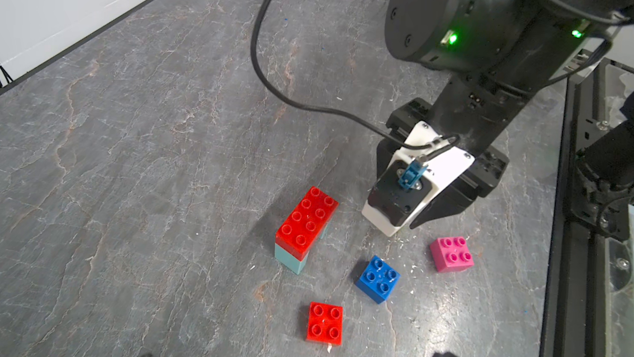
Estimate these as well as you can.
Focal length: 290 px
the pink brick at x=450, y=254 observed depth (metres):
0.307
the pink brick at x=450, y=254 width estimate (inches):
1.5
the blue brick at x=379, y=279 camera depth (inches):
11.5
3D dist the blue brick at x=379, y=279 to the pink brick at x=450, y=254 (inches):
3.3
